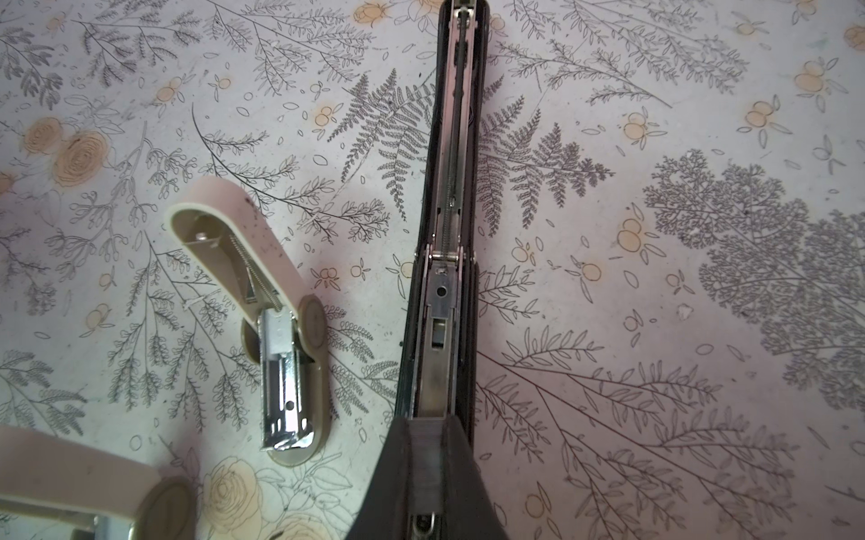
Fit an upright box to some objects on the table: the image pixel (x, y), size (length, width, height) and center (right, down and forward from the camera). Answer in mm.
- beige stapler: [283, 329], [90, 31, 72], [-65, 25, 114] mm

